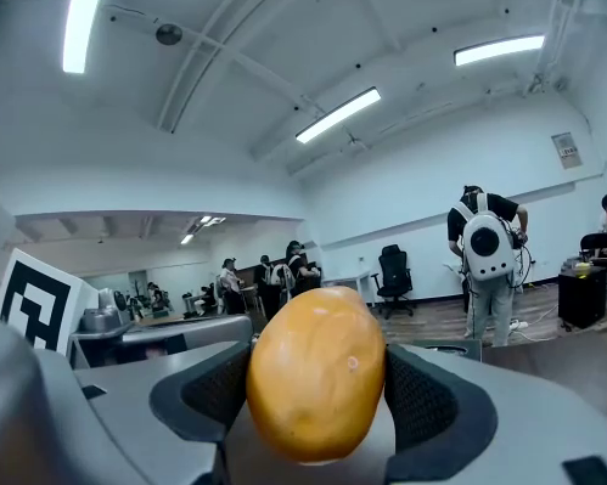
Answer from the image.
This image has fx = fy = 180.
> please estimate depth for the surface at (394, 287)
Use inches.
111.8 in or so.
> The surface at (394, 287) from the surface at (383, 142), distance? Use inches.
106.0 in
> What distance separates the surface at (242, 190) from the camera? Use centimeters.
That's 313.9 cm.
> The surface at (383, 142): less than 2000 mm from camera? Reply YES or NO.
NO
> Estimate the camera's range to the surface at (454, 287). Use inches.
Close to 100.0 in.
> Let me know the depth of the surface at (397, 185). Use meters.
Roughly 3.063 m from the viewpoint.
